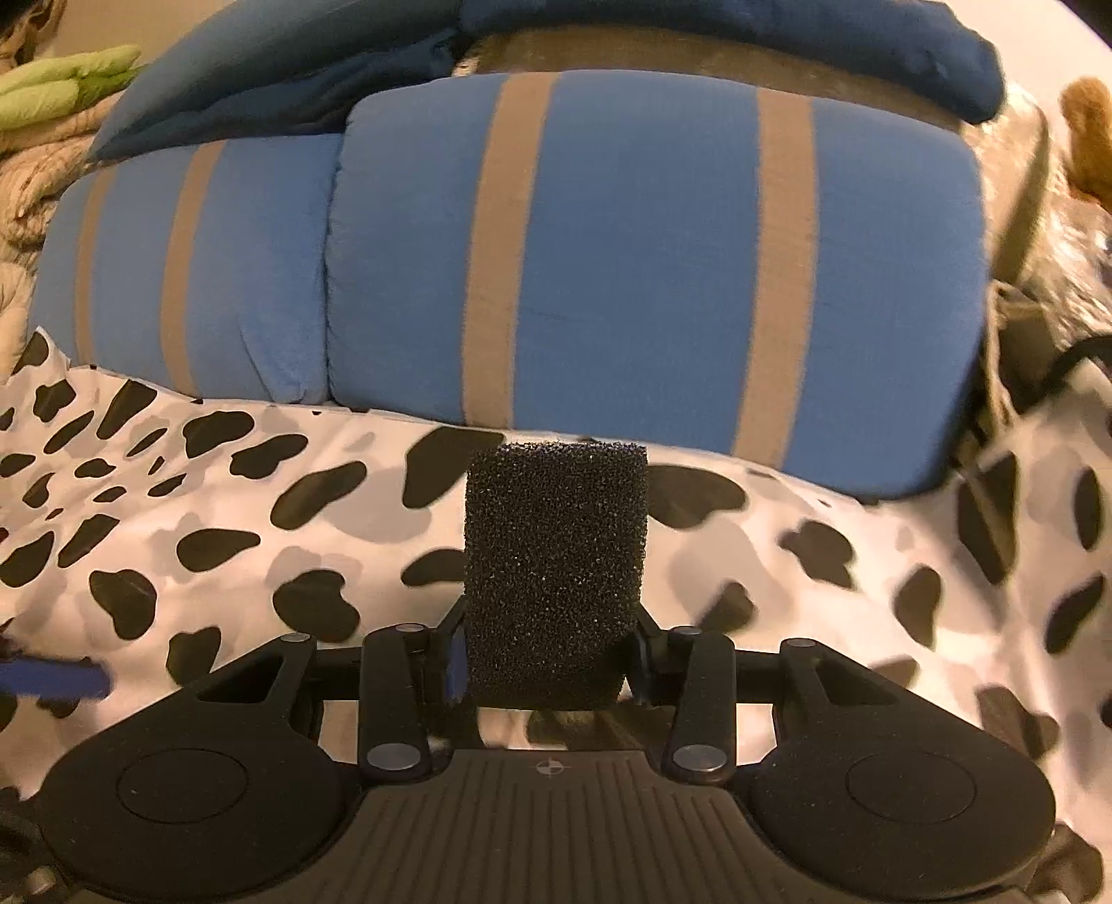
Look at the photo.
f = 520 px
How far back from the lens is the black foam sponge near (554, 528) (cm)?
10.4
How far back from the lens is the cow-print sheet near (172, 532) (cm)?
33.4
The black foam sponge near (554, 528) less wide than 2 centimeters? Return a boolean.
False
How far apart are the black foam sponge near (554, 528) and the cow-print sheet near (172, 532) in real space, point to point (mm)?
381
